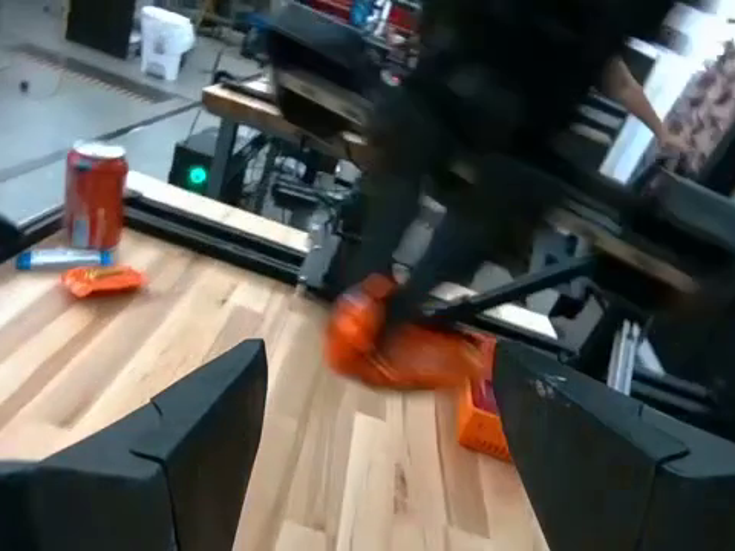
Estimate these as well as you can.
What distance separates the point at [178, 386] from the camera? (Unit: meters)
0.078 meters

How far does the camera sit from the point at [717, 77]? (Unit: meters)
3.079 meters

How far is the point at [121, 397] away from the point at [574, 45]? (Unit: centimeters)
42.2 centimeters

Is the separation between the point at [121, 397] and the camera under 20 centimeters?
No

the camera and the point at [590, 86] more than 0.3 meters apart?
No

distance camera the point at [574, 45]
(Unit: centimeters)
15.0 centimeters

